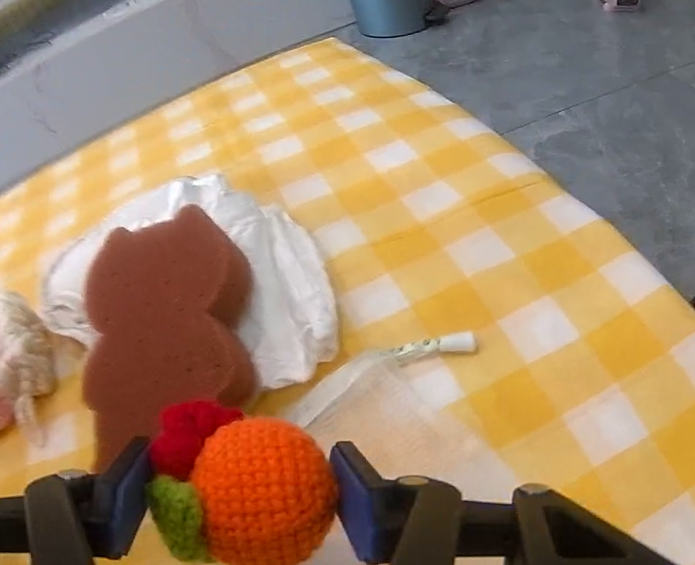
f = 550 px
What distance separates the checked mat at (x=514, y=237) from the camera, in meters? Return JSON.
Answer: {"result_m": 0.288}
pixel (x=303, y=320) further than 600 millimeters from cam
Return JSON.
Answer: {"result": false}
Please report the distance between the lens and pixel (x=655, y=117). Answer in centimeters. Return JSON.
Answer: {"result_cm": 101.3}
